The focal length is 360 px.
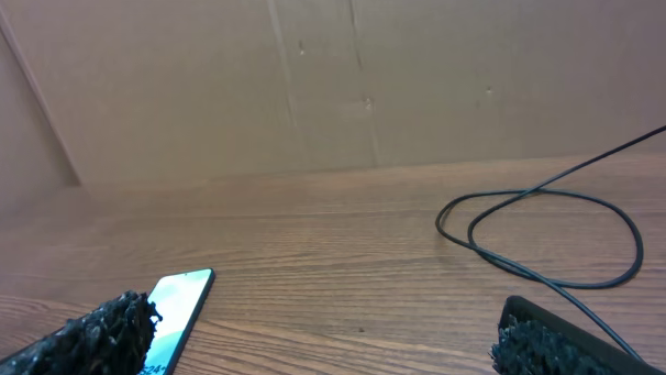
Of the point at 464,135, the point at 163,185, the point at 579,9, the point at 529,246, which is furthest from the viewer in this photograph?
the point at 163,185

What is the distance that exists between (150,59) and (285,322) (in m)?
0.63

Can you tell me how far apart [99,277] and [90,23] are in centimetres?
55.2

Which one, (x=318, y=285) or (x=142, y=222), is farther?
(x=142, y=222)

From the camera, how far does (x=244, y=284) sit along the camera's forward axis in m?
0.42

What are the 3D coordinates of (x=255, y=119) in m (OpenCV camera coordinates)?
(-0.153, -0.134, 0.700)

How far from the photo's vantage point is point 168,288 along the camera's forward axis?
436 millimetres

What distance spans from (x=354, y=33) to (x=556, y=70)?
303 mm

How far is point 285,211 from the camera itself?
1.881 ft

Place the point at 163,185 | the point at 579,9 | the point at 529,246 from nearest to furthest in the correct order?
1. the point at 529,246
2. the point at 579,9
3. the point at 163,185

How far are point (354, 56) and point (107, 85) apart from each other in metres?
0.58

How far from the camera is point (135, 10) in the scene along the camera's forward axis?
684 millimetres

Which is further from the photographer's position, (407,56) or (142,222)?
(142,222)

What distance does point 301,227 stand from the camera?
52.0 centimetres

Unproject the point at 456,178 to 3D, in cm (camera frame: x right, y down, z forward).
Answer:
(19.1, -1.4, 55.5)

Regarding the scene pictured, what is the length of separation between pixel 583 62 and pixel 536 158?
0.15 metres

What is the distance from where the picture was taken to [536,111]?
53.5 cm

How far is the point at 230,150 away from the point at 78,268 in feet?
1.12

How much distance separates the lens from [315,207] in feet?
1.86

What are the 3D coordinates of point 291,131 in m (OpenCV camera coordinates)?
(-0.079, -0.108, 0.685)

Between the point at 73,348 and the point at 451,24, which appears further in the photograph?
the point at 451,24

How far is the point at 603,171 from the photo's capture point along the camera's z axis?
48.5 centimetres

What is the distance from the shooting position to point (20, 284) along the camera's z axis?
0.54m
